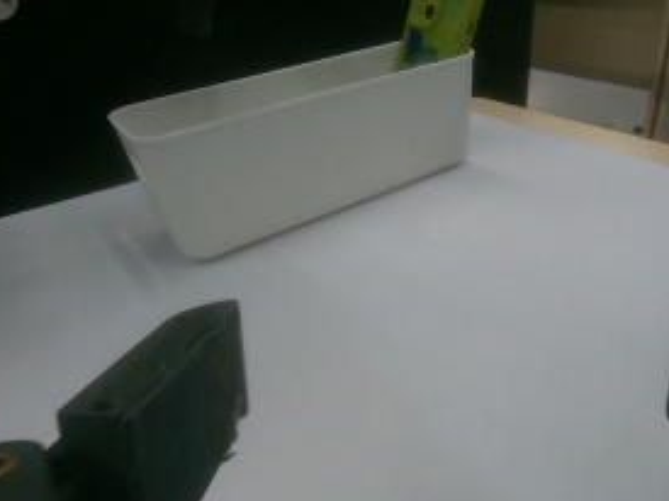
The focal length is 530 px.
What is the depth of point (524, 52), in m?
1.282
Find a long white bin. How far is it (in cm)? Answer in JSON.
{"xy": [259, 152], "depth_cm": 35.4}
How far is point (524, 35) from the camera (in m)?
1.248
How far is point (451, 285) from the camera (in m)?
0.332
